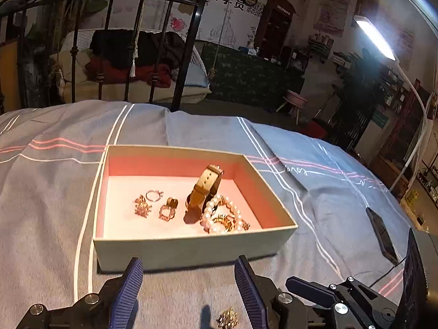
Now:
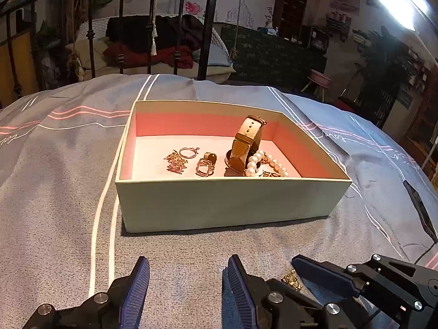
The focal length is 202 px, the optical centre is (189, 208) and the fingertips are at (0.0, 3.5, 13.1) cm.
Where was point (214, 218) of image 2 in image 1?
[171, 262]
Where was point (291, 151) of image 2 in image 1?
[247, 191]
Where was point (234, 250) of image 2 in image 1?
[186, 288]
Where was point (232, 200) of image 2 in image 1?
[184, 251]
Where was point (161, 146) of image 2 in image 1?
[130, 188]
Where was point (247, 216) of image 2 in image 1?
[199, 259]
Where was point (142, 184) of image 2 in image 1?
[113, 243]
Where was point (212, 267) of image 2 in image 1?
[169, 301]
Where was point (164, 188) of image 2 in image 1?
[130, 245]
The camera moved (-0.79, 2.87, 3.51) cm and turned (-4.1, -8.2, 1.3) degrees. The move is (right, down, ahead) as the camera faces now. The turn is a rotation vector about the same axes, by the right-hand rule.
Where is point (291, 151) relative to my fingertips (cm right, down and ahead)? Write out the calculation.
Same point in image 1: (247, 191)
Lens distortion: too large to triangulate
Depth by eye: about 23.1 cm
Right of the camera: about 13.2 cm
Down from the camera: about -7.3 cm
Offset = (right, down, depth) - fingertips = (13.2, -7.3, 23.1) - (0.0, 3.5, 13.1) = (13.2, -10.8, 10.0) cm
Between the fingers? no
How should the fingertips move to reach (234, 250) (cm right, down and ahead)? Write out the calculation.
Same point in image 1: (186, 288)
Lens distortion: too large to triangulate
Depth by eye: about 14.2 cm
Right of the camera: about 3.2 cm
Down from the camera: about 3.1 cm
Offset = (right, down, depth) - fingertips = (3.2, 3.1, 14.2) - (0.0, 3.5, 13.1) = (3.2, -0.4, 1.1) cm
Between the fingers? maybe
